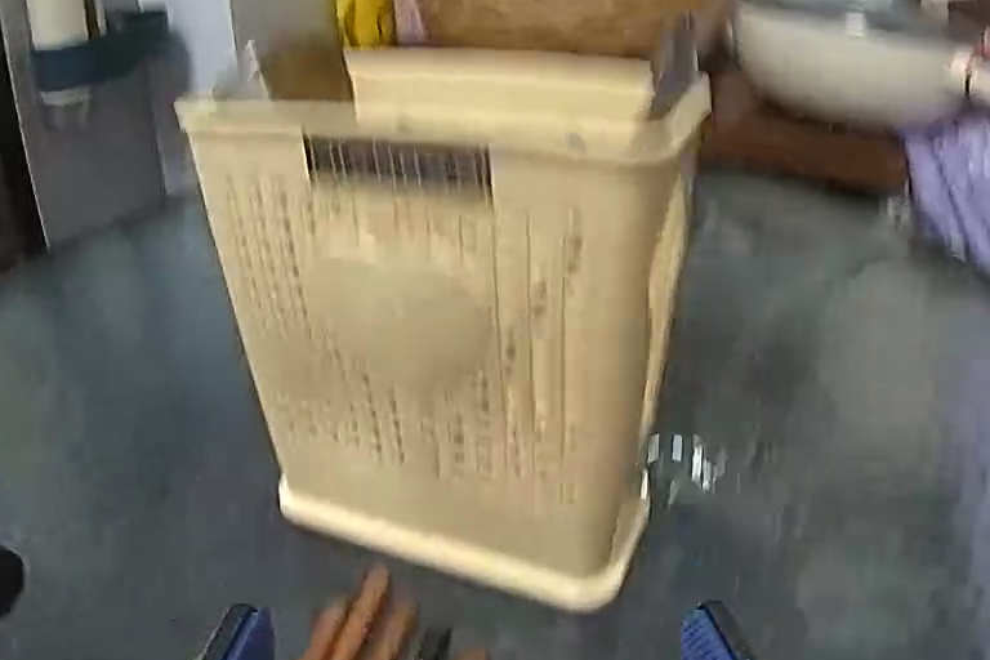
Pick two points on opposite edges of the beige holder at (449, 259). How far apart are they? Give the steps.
Actual size ≈ 17.5 cm
Edge pixels: (441, 569), (444, 50)
Size in pixels = sqrt((444 - 441)^2 + (569 - 50)^2) = 519 px
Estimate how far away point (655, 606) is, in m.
0.255
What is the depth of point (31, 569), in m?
0.274
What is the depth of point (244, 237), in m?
0.225
